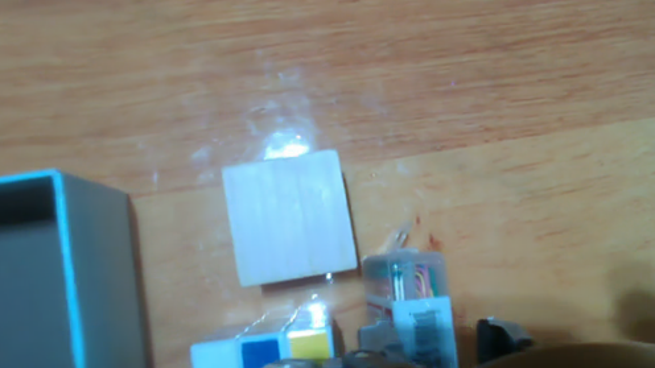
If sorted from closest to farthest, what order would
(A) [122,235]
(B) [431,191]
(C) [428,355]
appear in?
1. (C) [428,355]
2. (A) [122,235]
3. (B) [431,191]

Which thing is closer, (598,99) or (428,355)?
(428,355)

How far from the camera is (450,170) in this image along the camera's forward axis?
0.292 metres

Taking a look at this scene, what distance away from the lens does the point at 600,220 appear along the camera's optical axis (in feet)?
0.949

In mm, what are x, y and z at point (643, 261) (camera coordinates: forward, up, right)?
(287, -38, 152)

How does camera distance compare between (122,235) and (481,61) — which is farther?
(481,61)

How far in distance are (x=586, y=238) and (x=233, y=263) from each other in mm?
172

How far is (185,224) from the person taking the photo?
0.290m

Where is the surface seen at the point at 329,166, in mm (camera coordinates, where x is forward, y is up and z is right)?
(242, 7, 1)

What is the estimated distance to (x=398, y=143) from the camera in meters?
0.294

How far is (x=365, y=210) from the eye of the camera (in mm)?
291

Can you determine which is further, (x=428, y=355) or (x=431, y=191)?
(x=431, y=191)

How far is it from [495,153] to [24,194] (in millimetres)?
211

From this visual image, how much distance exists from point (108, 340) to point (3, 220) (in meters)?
0.093

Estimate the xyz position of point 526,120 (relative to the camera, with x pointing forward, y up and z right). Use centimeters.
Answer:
(29.5, 3.1, 9.8)

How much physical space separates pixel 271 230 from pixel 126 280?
0.076 metres

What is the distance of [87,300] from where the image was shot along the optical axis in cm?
22.3

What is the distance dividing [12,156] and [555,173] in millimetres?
265

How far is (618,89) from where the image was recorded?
29.6cm

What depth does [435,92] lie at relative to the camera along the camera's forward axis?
29.6 centimetres

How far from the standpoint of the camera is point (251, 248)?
24.0 cm

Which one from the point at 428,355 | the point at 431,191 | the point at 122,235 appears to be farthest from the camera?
the point at 431,191

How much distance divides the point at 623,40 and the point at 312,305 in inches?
7.95
